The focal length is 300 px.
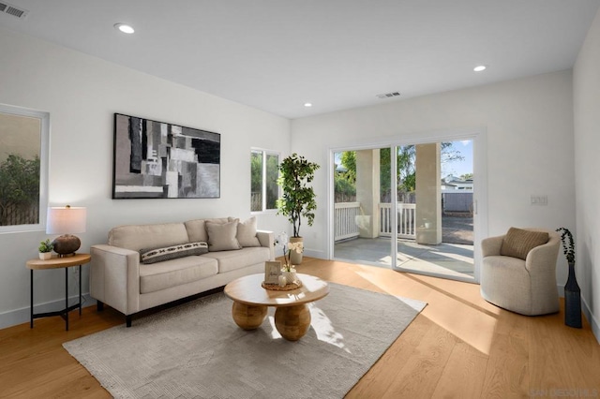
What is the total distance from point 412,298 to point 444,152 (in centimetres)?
232

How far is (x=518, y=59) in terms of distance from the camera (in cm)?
344

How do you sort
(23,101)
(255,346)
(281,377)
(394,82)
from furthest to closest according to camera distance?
(394,82), (23,101), (255,346), (281,377)

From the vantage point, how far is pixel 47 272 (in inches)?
121

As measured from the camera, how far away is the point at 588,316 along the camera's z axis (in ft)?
9.64

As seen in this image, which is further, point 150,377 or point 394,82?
point 394,82

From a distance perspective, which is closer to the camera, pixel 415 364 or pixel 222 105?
pixel 415 364

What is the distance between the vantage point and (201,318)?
2.99 metres

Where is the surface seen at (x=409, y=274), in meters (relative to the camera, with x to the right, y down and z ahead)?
(1.71, 1.18, 4.71)

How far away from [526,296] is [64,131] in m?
5.10

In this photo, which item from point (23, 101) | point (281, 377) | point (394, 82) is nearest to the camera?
point (281, 377)

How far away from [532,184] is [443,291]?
180cm

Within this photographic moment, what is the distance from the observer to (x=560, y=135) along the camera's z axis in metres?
3.74

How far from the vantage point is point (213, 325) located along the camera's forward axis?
2844 millimetres

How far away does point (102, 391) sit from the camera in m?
1.92

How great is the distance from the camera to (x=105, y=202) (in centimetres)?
352

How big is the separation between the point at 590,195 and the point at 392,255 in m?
2.68

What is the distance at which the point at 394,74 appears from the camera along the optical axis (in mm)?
3879

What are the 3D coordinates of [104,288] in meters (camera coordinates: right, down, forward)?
(-1.95, 0.89, 3.00)

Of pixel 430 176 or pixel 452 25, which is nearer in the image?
pixel 452 25

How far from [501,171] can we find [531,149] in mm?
424

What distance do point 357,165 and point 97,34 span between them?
413cm

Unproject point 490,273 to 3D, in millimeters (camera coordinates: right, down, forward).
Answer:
(2153, 831, 3396)
